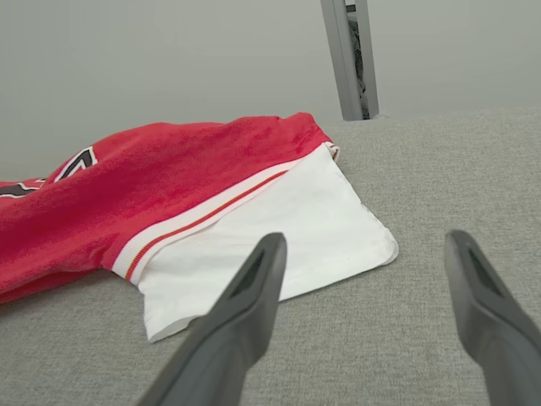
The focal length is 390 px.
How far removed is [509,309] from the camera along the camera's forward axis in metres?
0.071

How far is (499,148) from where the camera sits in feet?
0.884

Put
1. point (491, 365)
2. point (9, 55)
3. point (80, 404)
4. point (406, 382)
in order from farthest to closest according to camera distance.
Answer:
1. point (9, 55)
2. point (80, 404)
3. point (406, 382)
4. point (491, 365)

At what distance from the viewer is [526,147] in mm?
263

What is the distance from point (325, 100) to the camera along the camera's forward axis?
24.83 inches

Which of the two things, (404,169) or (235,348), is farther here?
(404,169)

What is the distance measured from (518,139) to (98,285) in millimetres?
306

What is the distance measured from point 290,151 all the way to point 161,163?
8.2cm

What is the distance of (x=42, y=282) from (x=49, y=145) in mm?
652

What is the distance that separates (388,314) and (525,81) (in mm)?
529

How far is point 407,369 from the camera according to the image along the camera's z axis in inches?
6.33

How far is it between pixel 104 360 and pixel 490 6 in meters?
0.576

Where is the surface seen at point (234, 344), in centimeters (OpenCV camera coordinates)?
(-0.6, 2.7, 8.0)

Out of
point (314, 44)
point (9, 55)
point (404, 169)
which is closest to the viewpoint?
point (404, 169)

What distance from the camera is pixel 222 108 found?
68.7 cm

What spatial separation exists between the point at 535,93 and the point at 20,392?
0.659 m

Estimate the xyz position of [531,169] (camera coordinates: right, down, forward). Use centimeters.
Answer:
(17.7, -2.2, 23.6)

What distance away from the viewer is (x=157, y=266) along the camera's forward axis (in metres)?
0.236

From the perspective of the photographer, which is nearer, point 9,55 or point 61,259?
point 61,259

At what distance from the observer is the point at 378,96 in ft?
1.985

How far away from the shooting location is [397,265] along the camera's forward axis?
20.4cm

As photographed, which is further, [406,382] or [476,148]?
[476,148]

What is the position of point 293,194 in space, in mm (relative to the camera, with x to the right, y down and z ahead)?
(15, -5, 253)
